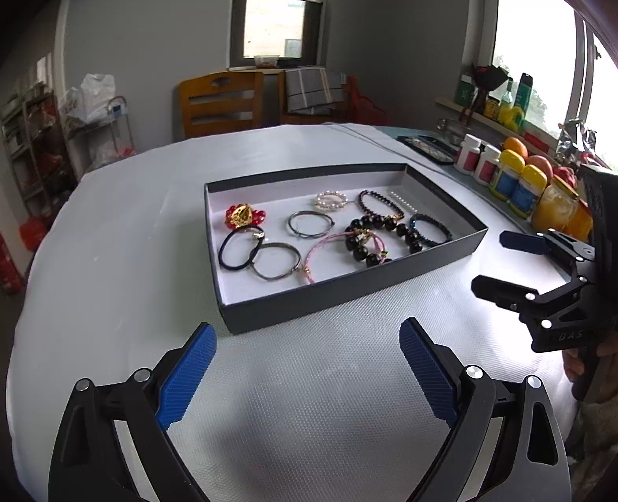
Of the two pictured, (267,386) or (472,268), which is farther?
(472,268)

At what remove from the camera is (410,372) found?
153 millimetres

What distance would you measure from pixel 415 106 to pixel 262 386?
4.335ft

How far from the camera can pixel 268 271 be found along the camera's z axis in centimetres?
21.5

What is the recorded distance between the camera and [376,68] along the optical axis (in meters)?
1.074

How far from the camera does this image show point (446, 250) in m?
0.213

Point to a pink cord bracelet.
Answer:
(328,248)

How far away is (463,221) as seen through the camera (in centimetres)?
26.7

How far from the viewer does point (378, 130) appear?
2.059ft

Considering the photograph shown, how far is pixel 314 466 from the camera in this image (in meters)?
0.105

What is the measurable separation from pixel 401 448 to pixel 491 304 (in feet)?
0.588

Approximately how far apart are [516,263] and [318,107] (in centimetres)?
113.2

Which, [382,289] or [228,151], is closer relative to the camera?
[382,289]

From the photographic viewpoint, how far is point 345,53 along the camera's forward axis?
1026 millimetres

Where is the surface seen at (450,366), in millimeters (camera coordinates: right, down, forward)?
(51, 41, 69)

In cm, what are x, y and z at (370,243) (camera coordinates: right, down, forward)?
(6.6, -0.8, 25.2)

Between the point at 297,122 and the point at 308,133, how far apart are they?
2.222 ft

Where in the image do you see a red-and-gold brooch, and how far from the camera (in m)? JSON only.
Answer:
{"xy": [244, 216], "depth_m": 0.260}

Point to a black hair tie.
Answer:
(240, 248)

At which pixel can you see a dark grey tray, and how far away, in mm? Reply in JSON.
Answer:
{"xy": [348, 291], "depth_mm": 184}
